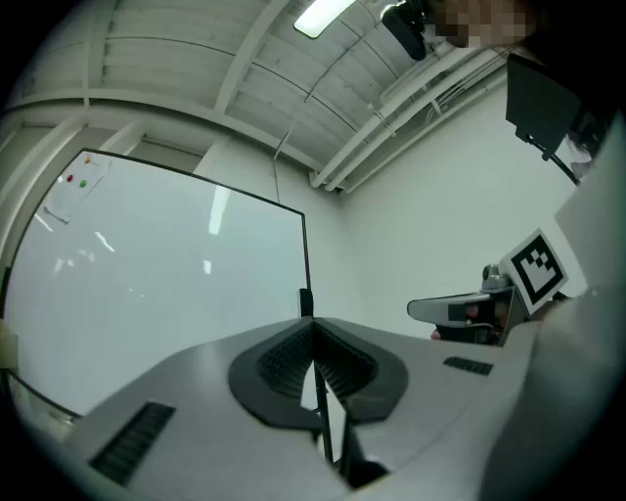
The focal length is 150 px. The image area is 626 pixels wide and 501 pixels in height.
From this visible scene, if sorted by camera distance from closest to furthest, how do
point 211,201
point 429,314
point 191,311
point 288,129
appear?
1. point 429,314
2. point 191,311
3. point 211,201
4. point 288,129

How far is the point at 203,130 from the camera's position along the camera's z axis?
3.112 feet

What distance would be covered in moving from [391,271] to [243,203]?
1.25 m

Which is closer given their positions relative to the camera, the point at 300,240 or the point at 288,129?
the point at 300,240

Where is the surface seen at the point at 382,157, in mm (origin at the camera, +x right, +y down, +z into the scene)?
(804, -1033, 1427)

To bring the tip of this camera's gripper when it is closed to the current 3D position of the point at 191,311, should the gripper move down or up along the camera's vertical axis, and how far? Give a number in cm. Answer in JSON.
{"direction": "down", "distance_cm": 12.8}

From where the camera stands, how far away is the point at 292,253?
2.118ft

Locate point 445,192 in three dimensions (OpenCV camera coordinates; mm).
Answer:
(1136, -475, 958)

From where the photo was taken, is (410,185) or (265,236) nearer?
(265,236)

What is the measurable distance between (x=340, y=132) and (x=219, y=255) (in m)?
1.73

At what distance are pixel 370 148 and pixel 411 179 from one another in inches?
19.84

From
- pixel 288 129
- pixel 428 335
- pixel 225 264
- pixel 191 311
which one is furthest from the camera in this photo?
pixel 288 129

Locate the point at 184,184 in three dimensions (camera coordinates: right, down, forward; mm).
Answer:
(-498, -249, 445)

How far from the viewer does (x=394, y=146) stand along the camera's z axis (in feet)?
4.38

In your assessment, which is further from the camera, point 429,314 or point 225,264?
point 225,264

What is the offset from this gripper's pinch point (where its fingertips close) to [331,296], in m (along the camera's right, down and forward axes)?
(0.142, 0.331, 1.009)

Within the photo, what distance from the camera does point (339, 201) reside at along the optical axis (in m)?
1.91

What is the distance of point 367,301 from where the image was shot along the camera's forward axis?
1.30m

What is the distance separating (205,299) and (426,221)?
150.6cm

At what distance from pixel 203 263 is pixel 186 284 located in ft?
0.28

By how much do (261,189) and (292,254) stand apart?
2.584 feet

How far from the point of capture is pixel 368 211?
5.027ft

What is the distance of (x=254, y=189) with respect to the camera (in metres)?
1.09

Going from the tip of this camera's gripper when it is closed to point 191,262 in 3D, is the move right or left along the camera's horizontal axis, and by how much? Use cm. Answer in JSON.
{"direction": "left", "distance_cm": 38.2}

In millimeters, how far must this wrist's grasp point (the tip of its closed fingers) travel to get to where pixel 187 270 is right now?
464

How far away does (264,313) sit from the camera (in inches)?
18.29

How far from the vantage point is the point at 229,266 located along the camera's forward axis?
458 mm
